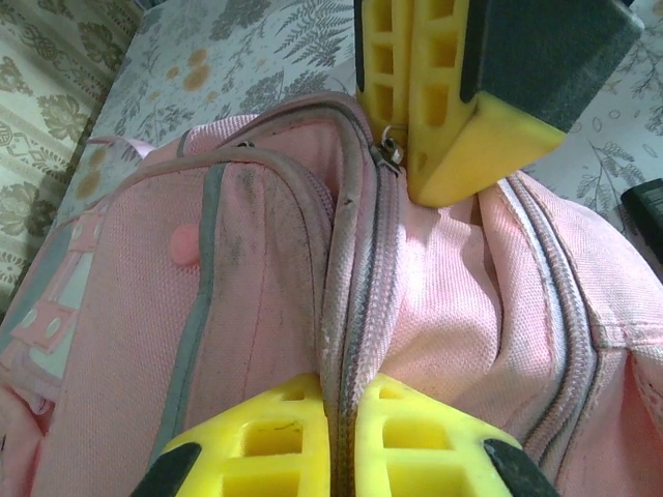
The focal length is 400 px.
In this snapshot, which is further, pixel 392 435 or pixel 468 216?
pixel 468 216

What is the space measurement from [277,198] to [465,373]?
0.066 metres

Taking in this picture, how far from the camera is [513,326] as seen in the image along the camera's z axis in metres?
0.097

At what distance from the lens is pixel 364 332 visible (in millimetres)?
79

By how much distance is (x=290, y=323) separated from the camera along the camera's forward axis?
10.3cm

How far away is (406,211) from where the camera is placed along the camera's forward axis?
105 mm

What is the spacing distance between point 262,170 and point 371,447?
0.273ft

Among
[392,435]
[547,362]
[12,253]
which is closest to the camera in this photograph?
[392,435]

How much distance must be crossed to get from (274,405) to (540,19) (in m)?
0.096

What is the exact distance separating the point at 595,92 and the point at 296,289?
0.088m

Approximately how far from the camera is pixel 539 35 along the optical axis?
85 mm

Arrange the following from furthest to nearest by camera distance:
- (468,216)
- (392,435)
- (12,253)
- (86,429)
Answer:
1. (12,253)
2. (86,429)
3. (468,216)
4. (392,435)

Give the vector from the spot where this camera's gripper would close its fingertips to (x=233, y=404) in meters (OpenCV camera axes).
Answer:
(-0.029, 0.008, 0.016)

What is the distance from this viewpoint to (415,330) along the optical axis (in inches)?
3.59

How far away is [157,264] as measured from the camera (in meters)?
0.145

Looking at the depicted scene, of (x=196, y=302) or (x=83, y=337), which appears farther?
(x=83, y=337)

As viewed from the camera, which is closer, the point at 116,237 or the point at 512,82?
the point at 512,82

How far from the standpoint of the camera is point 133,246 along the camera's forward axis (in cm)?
15.6

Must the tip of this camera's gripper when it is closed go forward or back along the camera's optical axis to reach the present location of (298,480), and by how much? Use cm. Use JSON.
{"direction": "back", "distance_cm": 3.8}

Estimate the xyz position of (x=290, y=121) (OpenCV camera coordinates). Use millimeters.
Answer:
(-15, -42, 134)

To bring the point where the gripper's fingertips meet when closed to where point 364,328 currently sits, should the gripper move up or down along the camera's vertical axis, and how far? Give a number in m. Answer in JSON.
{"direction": "up", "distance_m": 0.019}

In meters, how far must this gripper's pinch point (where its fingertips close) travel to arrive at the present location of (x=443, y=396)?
0.024

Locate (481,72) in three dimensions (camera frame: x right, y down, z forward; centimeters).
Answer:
(3.0, -3.7, 8.4)

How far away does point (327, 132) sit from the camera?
0.395 feet

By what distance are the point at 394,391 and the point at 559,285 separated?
5.6cm

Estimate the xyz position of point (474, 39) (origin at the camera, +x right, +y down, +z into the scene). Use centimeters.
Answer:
(2.9, -4.4, 8.3)

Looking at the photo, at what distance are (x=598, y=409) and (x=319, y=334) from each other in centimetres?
7.6
